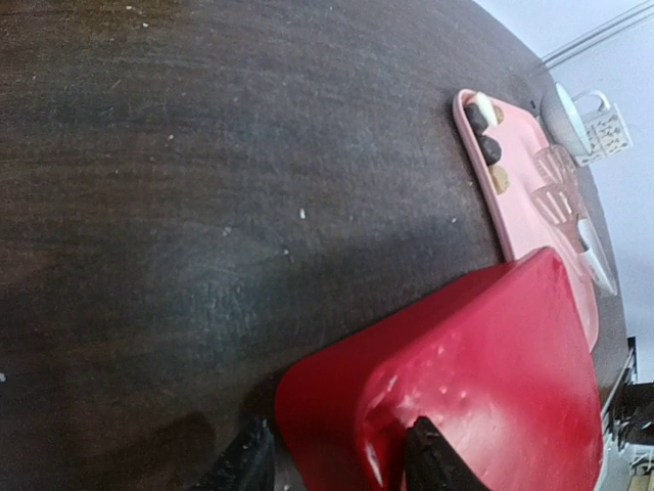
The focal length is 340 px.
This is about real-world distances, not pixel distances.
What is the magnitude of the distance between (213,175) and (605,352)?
1.917 feet

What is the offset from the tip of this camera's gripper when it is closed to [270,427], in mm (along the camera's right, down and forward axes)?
(-29, 19, 38)

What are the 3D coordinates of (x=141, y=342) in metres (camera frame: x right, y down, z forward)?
(-0.072, 0.032, 0.111)

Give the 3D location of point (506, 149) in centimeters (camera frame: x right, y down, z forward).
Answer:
(17.7, -11.0, 31.7)

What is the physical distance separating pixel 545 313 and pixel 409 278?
0.079 metres

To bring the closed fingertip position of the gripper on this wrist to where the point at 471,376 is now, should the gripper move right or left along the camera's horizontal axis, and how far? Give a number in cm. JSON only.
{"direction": "right", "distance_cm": 4.7}

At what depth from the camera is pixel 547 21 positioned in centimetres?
54.7

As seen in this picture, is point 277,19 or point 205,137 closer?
point 205,137

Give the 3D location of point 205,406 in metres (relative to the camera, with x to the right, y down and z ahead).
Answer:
(-0.050, 0.058, 0.118)

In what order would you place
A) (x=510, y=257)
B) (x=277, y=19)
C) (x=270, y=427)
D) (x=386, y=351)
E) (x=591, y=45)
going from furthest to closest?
1. (x=591, y=45)
2. (x=510, y=257)
3. (x=277, y=19)
4. (x=270, y=427)
5. (x=386, y=351)

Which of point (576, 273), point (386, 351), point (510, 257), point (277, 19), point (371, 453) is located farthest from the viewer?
point (576, 273)

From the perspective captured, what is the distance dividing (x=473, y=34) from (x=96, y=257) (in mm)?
500

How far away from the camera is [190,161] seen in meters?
0.137

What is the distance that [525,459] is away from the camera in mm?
117

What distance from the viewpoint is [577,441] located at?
0.491 ft

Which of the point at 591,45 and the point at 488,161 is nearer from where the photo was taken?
the point at 488,161

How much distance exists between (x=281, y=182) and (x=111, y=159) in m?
0.079

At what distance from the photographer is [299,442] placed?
111 mm

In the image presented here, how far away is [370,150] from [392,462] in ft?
0.554

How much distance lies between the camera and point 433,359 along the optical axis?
103mm

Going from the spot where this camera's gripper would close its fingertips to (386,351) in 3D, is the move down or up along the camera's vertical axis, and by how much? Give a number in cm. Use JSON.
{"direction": "up", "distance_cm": 2.3}

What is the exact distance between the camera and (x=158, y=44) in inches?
5.41

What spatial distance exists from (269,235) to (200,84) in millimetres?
85

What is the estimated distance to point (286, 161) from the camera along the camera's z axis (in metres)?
0.166

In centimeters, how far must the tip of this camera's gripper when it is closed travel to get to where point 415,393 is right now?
2.6

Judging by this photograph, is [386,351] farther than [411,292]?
No

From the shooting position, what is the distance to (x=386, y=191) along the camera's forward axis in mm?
200
